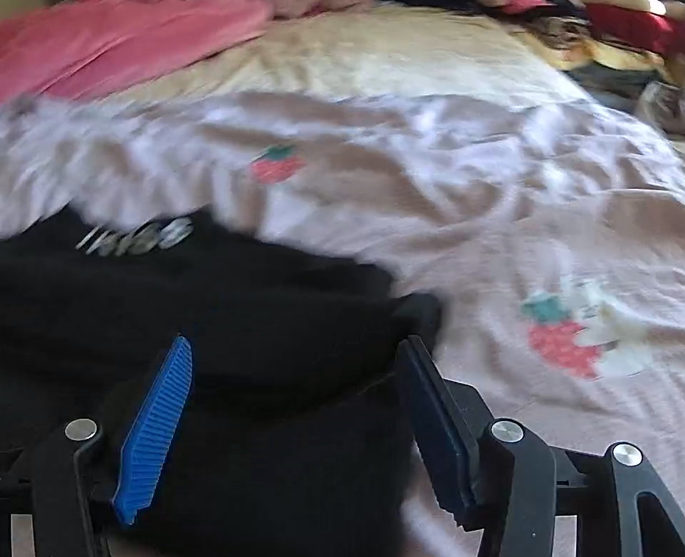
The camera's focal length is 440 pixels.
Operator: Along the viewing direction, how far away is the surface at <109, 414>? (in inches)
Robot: 3.1
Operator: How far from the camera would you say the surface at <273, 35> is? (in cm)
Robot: 105.1
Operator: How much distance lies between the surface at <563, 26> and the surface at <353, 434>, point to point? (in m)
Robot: 1.519
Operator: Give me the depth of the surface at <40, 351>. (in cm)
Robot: 20.6
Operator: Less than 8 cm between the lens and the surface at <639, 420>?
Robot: no
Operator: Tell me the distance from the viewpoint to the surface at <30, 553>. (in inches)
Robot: 5.3
